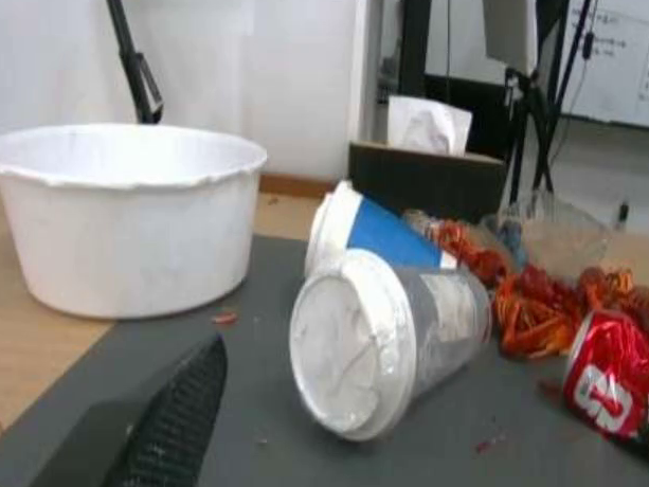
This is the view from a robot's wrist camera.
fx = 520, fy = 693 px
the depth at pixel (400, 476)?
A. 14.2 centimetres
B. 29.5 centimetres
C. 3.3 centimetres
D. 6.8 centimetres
B.
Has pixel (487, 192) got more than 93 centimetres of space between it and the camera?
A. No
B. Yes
A.
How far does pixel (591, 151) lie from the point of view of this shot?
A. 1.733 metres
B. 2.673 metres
B.
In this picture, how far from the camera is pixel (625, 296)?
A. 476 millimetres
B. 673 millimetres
A.
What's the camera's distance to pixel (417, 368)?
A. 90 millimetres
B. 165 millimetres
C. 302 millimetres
C.
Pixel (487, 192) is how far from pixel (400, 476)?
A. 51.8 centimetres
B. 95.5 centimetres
A.
